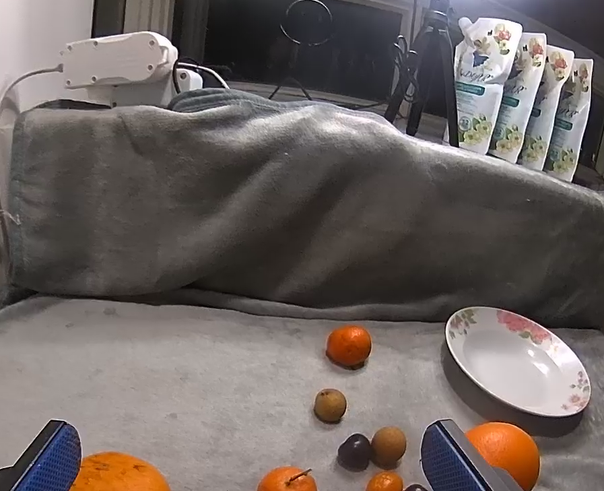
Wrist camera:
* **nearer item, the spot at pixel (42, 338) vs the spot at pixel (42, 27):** The spot at pixel (42, 338)
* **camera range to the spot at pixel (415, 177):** 397 millimetres
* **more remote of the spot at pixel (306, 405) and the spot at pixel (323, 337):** The spot at pixel (323, 337)
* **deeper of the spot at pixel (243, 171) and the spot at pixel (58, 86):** The spot at pixel (58, 86)
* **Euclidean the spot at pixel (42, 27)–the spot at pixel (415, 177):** 481 millimetres
